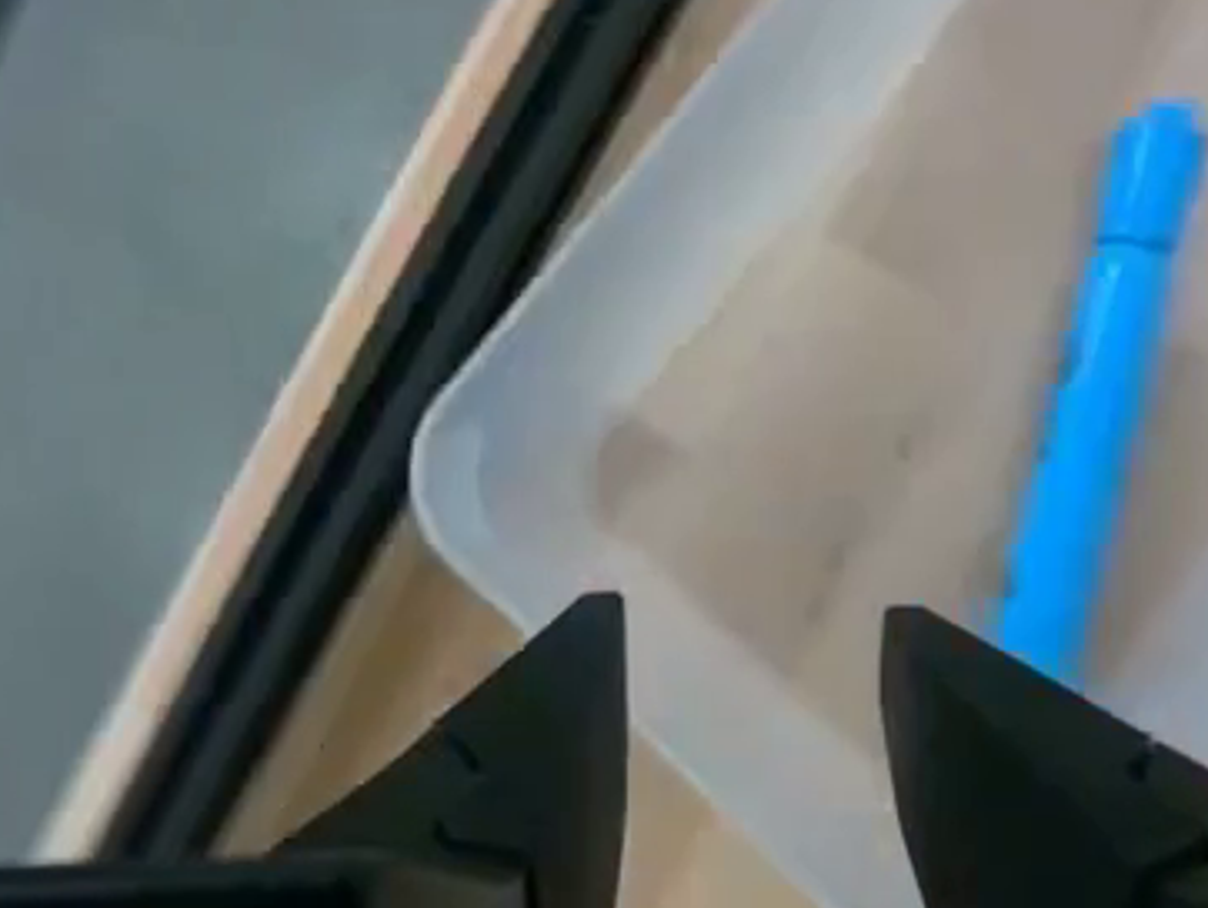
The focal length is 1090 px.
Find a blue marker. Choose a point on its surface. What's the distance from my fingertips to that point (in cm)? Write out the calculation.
Where the fingertips would meet: pixel (766, 654), depth ≈ 11.0 cm
Blue marker: pixel (1159, 148), depth ≈ 21.0 cm
Forward = object depth − fingertip depth = 21.0 − 11.0 = 10.0 cm
Right of the fingertips ≈ 8.6 cm
Down from the fingertips ≈ -8.1 cm
Total distance = √(forward² + right² + down²) = √(10.0² + 8.6² + (-8.1)²) = 15.5 cm
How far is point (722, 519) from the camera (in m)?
0.234
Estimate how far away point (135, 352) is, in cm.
113.4
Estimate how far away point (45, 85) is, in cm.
115.3
